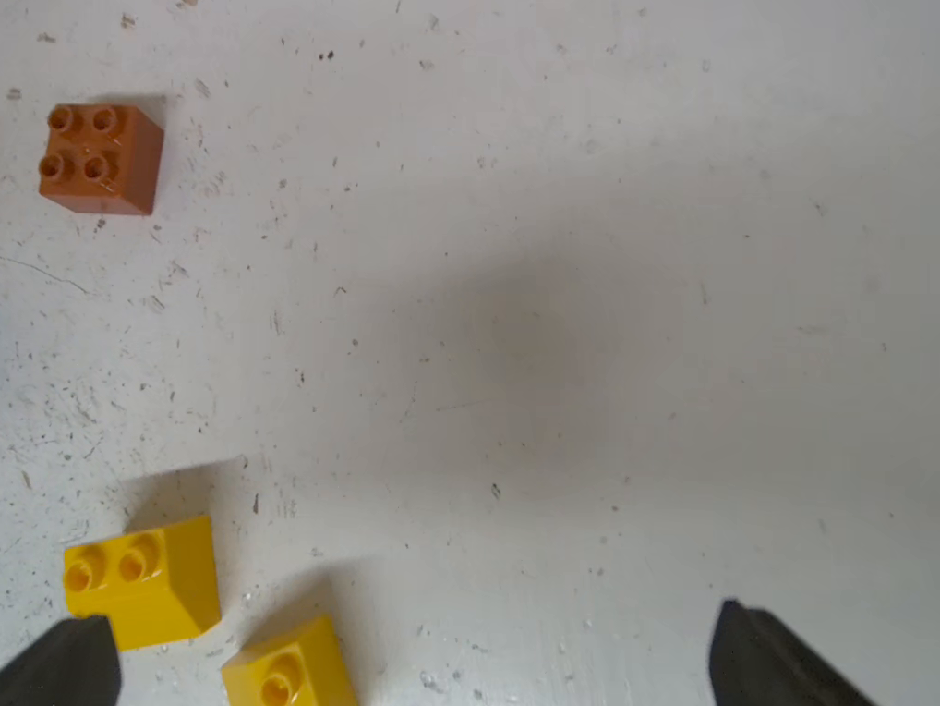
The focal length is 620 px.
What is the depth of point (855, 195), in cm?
20.0
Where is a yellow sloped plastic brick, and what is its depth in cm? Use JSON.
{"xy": [138, 579], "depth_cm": 17.3}
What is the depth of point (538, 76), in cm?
22.1
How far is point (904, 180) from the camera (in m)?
0.20
